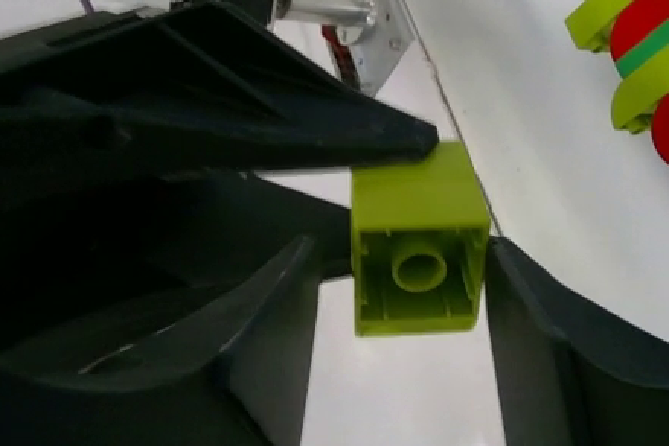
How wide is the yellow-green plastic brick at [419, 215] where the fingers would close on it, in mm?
31 mm
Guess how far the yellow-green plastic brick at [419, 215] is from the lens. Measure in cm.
13.7 cm
